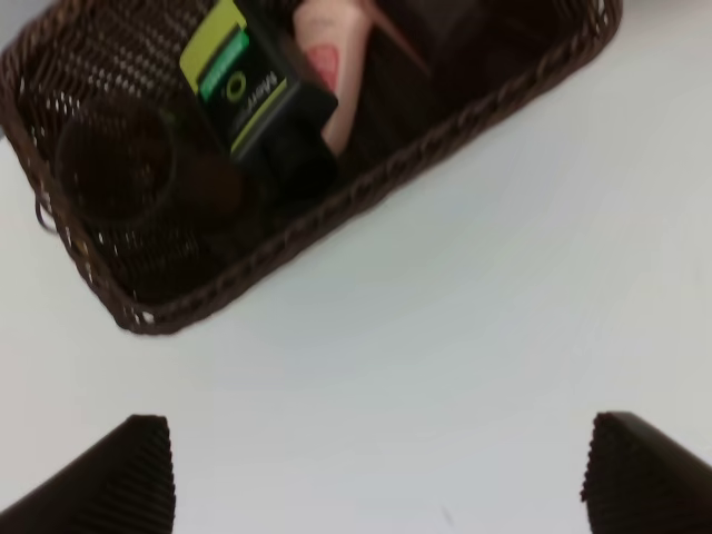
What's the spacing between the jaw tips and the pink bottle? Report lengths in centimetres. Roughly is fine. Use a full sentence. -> The straight-line distance between the gripper tips and the pink bottle is 31 centimetres.
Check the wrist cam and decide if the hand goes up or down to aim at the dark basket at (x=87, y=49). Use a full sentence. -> To point straight at the dark basket, the robot's hand shifts in its camera picture up.
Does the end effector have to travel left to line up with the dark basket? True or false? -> True
